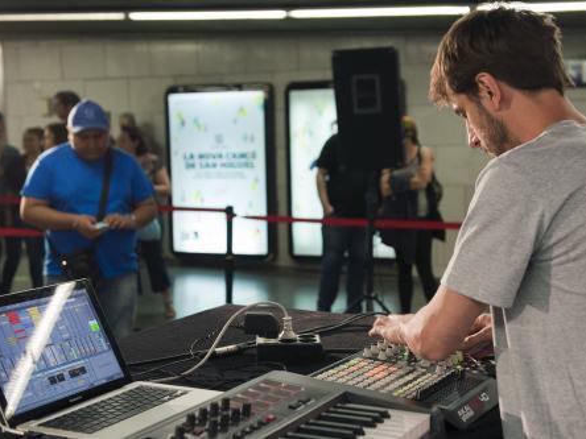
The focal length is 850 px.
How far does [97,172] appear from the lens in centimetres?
348

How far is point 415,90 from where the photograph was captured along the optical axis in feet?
24.9

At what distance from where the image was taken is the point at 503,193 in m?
1.22

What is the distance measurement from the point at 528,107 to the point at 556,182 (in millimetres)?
149

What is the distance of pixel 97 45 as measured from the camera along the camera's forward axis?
29.0 feet

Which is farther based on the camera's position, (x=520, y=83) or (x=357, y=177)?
(x=357, y=177)

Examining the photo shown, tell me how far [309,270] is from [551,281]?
6.99 metres

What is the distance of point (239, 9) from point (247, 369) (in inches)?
191

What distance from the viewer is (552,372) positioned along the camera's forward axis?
1266 millimetres

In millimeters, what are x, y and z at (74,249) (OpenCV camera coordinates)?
(-881, 123, 3483)

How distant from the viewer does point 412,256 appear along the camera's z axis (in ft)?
17.8

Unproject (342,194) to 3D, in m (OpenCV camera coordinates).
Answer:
(0.32, -0.16, 5.40)

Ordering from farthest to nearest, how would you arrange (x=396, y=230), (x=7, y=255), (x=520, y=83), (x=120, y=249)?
(x=7, y=255) → (x=396, y=230) → (x=120, y=249) → (x=520, y=83)

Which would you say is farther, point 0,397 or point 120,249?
point 120,249

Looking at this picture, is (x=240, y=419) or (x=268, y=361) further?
(x=268, y=361)

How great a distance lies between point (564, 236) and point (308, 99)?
22.4 feet

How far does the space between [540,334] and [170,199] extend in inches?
296

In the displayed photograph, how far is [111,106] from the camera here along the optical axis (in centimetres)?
883

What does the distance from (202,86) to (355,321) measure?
20.4ft

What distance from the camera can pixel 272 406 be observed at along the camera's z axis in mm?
1379

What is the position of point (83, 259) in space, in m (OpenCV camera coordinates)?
(-0.83, 0.16, 3.41)

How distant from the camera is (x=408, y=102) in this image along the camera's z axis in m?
7.62

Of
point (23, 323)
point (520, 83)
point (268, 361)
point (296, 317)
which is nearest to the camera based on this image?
point (520, 83)
